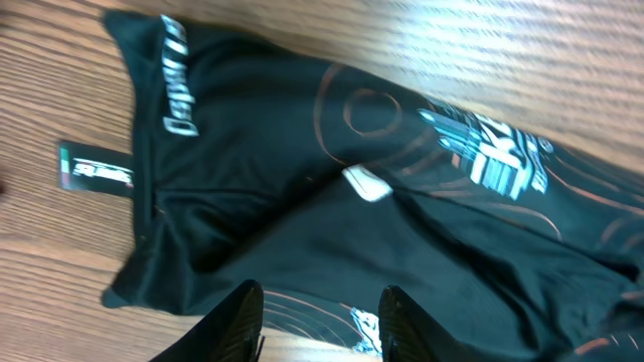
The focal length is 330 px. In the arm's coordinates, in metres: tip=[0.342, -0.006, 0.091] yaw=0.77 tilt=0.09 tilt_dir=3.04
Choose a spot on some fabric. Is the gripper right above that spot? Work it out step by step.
Fabric: pixel (499, 225)
Spot straight below the gripper: (331, 177)
Gap right in the picture ≈ 0.098 m
Gap up in the picture ≈ -0.028 m
Picture right, in the arm's axes = (cos(yaw), sin(yaw)) = (cos(0.77), sin(0.77)) = (0.718, 0.696)
Picture up, in the arm's axes = (-sin(yaw), cos(yaw)) = (-0.696, 0.718)
Move = gap right × picture right + gap up × picture up = 0.098 × (0.718, 0.696) + (-0.028) × (-0.696, 0.718) = (0.090, 0.048) m
Target = tip + move = (0.342, -0.006) + (0.090, 0.048) = (0.432, 0.042) m
Length of the move = √(0.090² + 0.048²) = 0.102 m
Lined up (within 0.02 m)? 0.102 ≥ 0.02, so no
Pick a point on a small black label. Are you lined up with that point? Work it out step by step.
Small black label: pixel (95, 167)
Spot straight below the gripper: (331, 177)
Gap right in the picture ≈ -0.142 m
Gap up in the picture ≈ 0.000 m
Picture right, in the arm's axes = (cos(yaw), sin(yaw)) = (cos(0.77), sin(0.77)) = (0.718, 0.696)
Picture up, in the arm's axes = (-sin(yaw), cos(yaw)) = (-0.696, 0.718)
Move = gap right × picture right + gap up × picture up = -0.142 × (0.718, 0.696) + 0.000 × (-0.696, 0.718) = (-0.102, -0.099) m
Target = tip + move = (0.342, -0.006) + (-0.102, -0.099) = (0.240, -0.105) m
Length of the move = √((-0.102)² + (-0.099)²) = 0.142 m
Lined up (within 0.02 m)? 0.142 ≥ 0.02, so no
